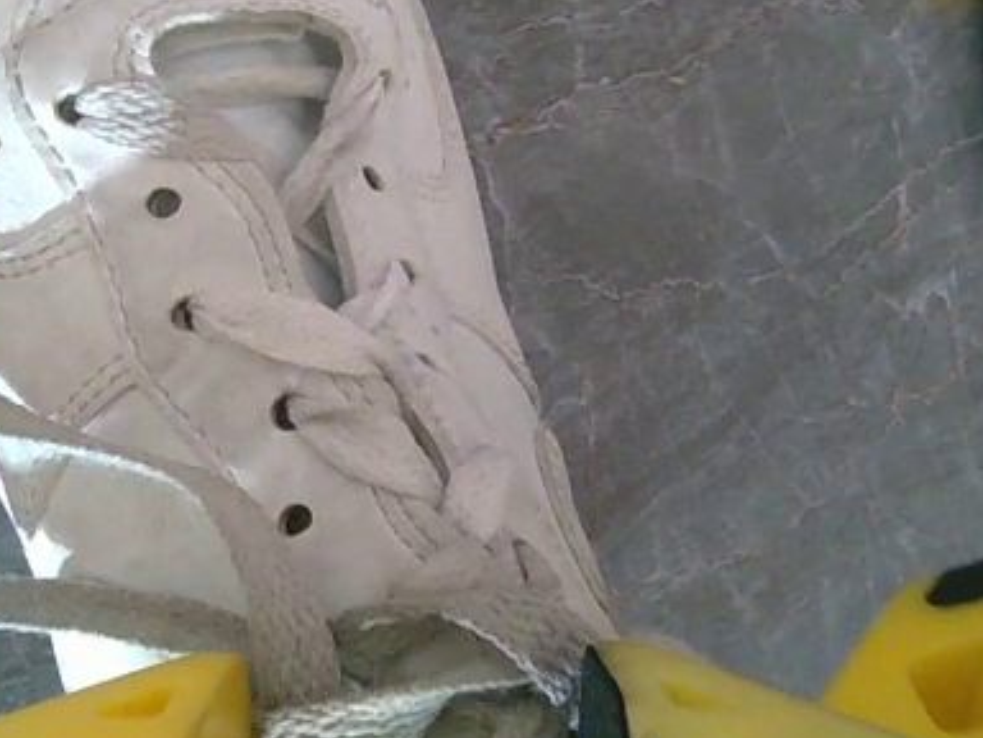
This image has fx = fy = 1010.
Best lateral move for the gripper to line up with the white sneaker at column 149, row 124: left.
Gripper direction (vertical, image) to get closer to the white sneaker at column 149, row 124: up.
